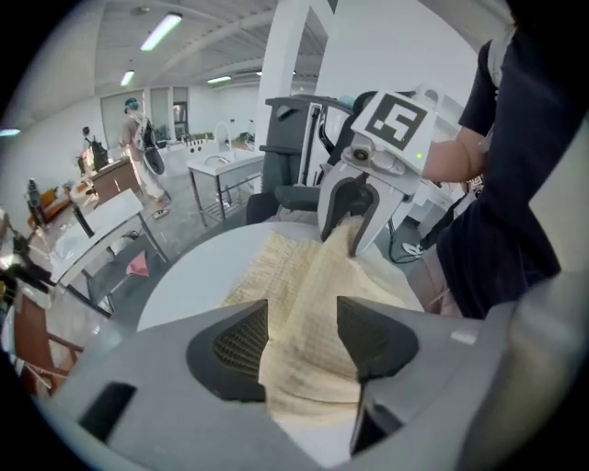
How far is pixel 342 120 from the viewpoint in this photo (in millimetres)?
689

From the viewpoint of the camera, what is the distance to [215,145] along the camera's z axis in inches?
117.76

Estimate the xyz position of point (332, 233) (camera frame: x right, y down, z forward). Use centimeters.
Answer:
(4.7, 0.3, 19.0)

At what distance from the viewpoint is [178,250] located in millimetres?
1202

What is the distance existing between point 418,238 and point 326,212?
7.630 ft

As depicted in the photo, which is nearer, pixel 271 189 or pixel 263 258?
pixel 263 258

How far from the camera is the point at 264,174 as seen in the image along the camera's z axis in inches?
42.39

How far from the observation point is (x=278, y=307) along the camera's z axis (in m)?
0.180

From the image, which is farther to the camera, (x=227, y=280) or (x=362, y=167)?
(x=227, y=280)

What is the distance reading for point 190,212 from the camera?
1.696m

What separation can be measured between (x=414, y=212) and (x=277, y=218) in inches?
94.38

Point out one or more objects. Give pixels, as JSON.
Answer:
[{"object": "pants", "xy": [312, 313]}]

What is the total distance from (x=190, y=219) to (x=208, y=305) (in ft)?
6.454

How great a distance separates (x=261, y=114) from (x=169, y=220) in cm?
177.3

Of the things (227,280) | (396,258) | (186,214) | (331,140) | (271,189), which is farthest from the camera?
(186,214)

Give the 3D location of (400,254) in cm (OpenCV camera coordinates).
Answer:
(118.3, 27.1, 139.5)

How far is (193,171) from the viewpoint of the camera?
1.107m

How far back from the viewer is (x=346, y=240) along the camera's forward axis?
0.579 ft
